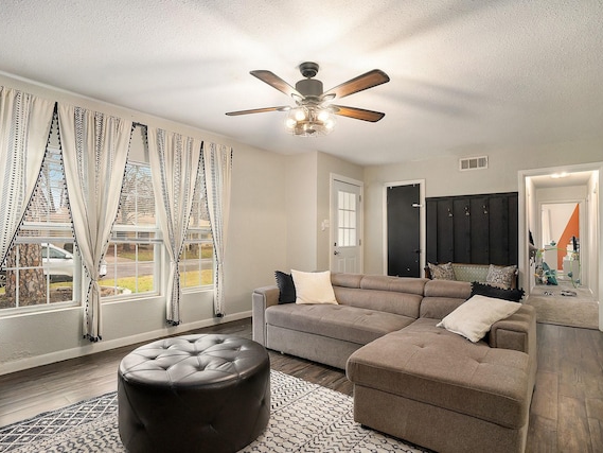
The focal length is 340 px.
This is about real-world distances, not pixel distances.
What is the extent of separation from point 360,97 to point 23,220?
3.36 metres

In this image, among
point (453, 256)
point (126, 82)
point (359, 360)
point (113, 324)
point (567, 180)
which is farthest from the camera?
point (567, 180)

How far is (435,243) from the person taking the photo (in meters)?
5.98

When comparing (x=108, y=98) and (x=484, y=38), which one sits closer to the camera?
(x=484, y=38)

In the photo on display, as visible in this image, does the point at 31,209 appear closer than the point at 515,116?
Yes

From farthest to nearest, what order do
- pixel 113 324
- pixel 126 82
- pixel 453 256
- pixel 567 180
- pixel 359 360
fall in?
1. pixel 567 180
2. pixel 453 256
3. pixel 113 324
4. pixel 126 82
5. pixel 359 360

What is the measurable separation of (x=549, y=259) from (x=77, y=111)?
11340mm

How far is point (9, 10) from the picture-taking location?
6.83 feet

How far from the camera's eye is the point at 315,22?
224 cm

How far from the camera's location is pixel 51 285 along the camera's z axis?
10.8ft

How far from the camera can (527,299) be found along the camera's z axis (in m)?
5.73

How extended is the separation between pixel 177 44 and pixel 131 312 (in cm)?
284

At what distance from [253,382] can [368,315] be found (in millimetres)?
1626

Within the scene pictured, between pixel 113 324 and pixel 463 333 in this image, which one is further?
pixel 113 324

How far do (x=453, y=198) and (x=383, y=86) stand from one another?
10.8ft

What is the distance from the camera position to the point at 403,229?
632cm

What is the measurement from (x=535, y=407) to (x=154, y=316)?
3.76 m

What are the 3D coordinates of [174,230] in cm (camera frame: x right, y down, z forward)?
(-154, 5, 412)

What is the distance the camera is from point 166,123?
4.15 m

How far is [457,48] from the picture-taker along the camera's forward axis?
254 centimetres

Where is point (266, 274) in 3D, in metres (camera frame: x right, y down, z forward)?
(-0.56, 0.76, 5.49)

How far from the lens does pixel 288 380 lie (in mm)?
2928

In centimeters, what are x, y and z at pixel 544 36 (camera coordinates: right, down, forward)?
(164, -129, 237)
